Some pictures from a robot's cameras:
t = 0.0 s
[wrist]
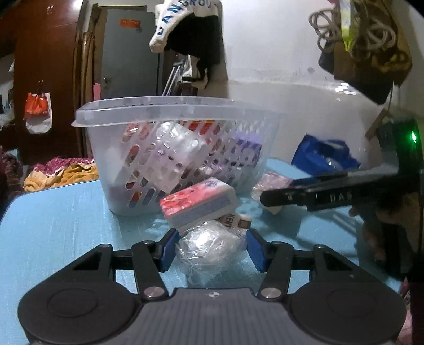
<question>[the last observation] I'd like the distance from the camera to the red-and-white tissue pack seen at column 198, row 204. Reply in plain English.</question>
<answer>Seen from the camera, the red-and-white tissue pack seen at column 198, row 204 lies at a depth of 18.8 cm.</answer>
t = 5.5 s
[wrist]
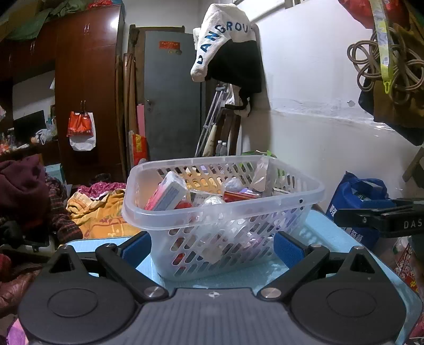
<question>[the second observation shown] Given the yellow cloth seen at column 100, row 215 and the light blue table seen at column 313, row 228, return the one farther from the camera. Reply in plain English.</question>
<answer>Comparing the light blue table seen at column 313, row 228 and the yellow cloth seen at column 100, row 215, the more distant object is the yellow cloth.</answer>
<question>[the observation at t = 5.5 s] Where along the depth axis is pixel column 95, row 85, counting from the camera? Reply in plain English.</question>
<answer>Relative to the camera, pixel column 95, row 85 sits at a depth of 168.4 cm.</answer>
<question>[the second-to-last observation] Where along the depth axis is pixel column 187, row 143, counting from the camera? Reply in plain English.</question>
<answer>The depth of pixel column 187, row 143 is 21.0 cm.</answer>
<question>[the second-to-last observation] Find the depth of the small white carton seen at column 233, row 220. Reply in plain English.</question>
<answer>The small white carton seen at column 233, row 220 sits 20.8 cm from the camera.</answer>
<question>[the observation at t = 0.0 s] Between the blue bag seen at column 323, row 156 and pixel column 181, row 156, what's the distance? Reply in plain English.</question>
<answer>A straight line from the blue bag seen at column 323, row 156 to pixel column 181, row 156 would be 67.3 cm long.</answer>
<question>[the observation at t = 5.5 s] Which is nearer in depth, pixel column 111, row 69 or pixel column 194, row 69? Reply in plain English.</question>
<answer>Between pixel column 111, row 69 and pixel column 194, row 69, the one that comes first in depth is pixel column 194, row 69.</answer>
